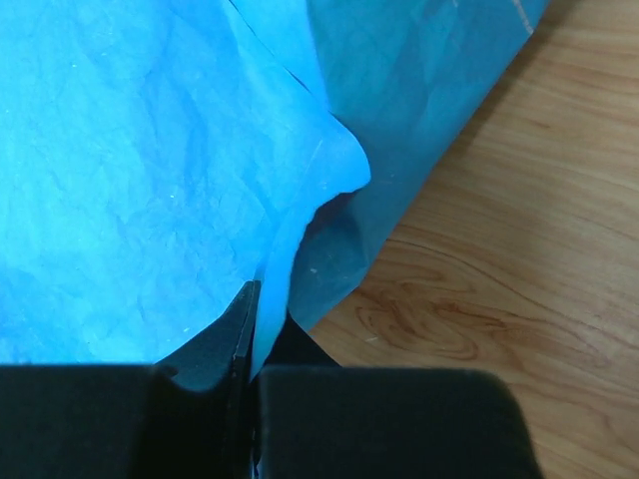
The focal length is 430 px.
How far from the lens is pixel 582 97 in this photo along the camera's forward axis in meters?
0.14

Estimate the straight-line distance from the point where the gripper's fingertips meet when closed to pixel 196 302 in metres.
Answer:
0.07

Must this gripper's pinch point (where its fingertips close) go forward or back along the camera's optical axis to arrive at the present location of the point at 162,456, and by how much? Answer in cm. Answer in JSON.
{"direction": "back", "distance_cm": 11.1}

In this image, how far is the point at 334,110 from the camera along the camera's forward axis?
4.52 inches

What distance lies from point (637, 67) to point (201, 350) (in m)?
0.14

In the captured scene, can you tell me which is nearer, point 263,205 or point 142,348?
point 263,205

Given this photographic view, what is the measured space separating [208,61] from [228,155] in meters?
0.04

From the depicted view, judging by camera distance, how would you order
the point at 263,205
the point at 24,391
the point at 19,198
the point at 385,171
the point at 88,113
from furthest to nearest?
the point at 19,198 → the point at 88,113 → the point at 263,205 → the point at 385,171 → the point at 24,391

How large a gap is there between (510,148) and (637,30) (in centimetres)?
4.4

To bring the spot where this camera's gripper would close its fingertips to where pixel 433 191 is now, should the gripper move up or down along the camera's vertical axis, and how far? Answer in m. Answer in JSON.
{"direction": "up", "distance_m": 0.036}

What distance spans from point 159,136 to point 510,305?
160 millimetres

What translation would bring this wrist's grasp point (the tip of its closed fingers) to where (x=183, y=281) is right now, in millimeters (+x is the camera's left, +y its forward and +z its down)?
(46, 55, 2)

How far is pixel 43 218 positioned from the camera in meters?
0.23

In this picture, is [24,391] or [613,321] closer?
[24,391]

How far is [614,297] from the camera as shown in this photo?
0.14 m

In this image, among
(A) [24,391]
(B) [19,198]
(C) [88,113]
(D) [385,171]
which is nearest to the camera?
(A) [24,391]

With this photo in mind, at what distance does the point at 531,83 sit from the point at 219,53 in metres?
0.12

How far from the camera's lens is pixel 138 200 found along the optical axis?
0.20 meters

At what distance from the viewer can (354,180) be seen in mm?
126

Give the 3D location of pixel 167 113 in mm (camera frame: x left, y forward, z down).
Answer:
(69, 188, -57)

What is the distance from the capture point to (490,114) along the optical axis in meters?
0.15

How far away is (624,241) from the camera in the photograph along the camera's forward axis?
0.14 meters

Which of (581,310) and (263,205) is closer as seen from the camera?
(581,310)

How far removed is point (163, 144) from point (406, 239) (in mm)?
116

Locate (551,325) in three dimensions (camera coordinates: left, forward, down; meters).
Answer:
(-0.076, 0.148, 0.028)

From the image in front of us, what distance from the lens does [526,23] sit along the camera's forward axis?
0.13 metres

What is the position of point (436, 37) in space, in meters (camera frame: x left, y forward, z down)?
(-0.031, 0.118, -0.055)
